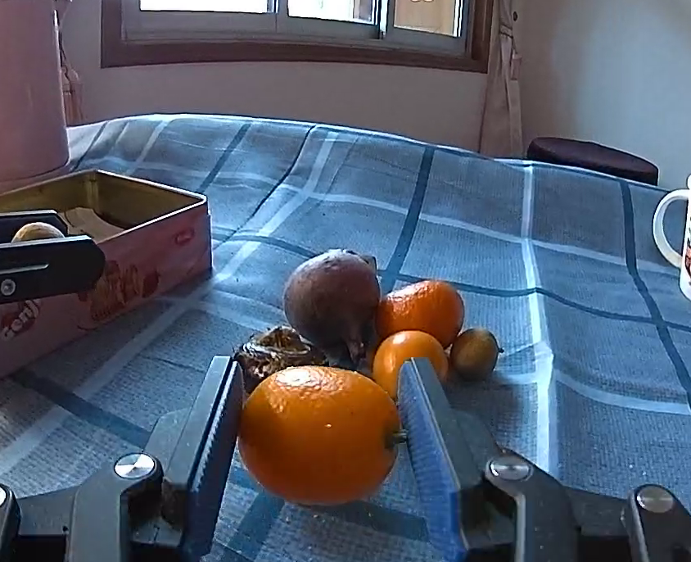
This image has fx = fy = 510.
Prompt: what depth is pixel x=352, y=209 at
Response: About 43.9cm

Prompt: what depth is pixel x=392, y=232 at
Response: About 41.5cm

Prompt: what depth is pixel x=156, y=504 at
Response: About 7.3cm

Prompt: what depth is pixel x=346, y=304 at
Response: About 25.1cm

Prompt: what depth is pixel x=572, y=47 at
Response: About 217.1cm

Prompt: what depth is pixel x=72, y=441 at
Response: About 18.1cm

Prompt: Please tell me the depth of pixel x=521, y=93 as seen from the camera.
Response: About 245.6cm

